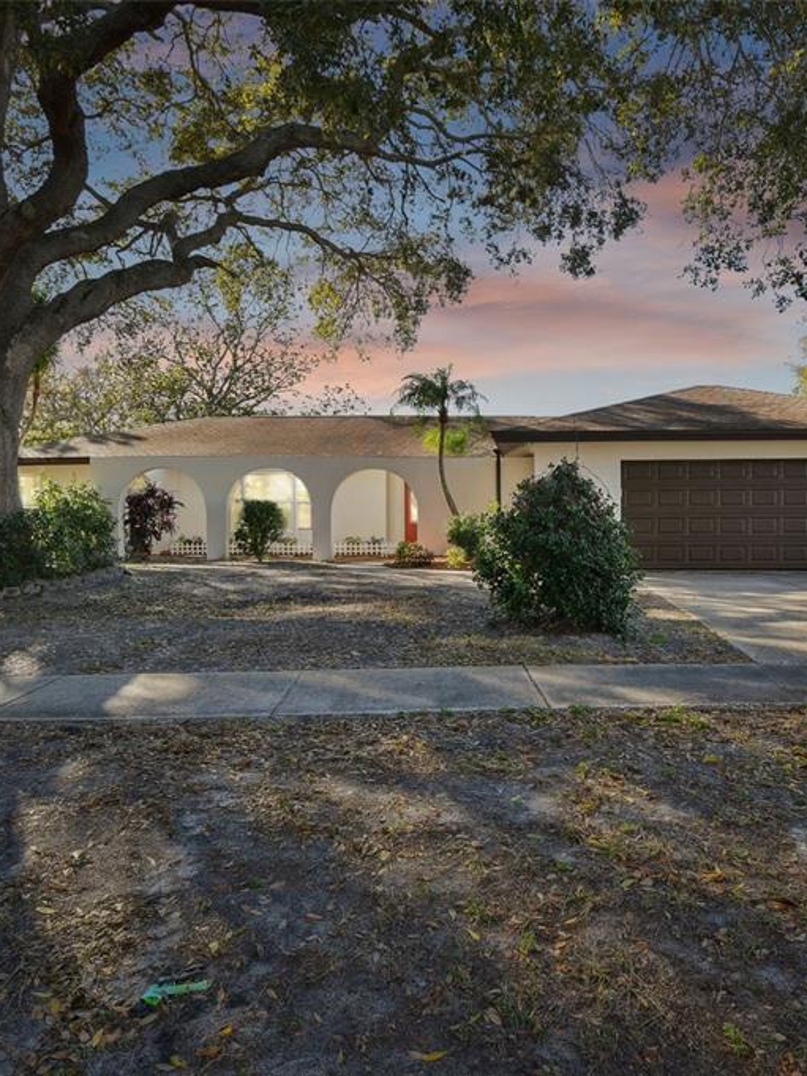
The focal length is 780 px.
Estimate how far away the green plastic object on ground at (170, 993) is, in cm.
238.9
